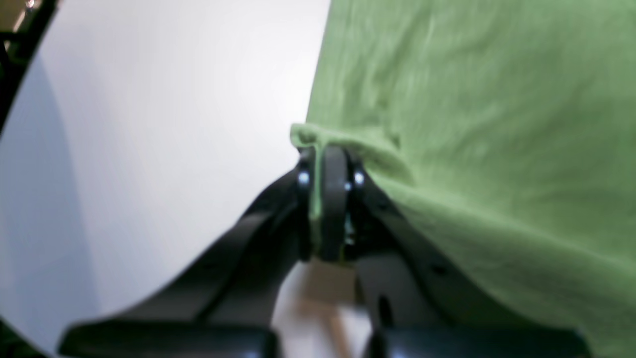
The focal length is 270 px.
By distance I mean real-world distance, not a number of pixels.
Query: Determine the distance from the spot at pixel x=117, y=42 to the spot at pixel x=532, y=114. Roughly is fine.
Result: 0.32 meters
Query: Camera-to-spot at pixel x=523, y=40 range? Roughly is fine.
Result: 0.18 meters
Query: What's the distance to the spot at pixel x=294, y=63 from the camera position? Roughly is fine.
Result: 0.20 meters
